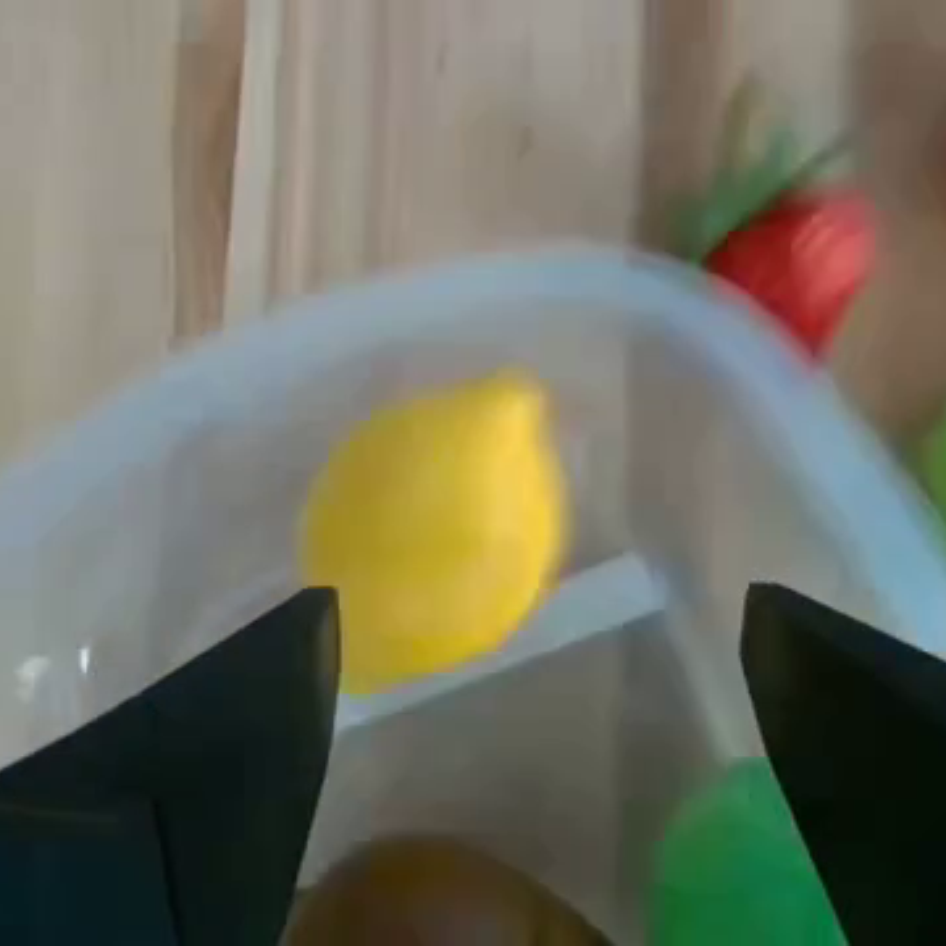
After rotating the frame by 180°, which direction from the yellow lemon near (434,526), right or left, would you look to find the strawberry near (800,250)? Left.
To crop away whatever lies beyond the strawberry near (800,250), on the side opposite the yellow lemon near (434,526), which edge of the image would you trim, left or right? Right.
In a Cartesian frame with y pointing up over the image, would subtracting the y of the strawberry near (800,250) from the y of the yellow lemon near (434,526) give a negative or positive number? Negative.
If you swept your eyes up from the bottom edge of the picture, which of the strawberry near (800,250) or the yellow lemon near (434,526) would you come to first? The yellow lemon.
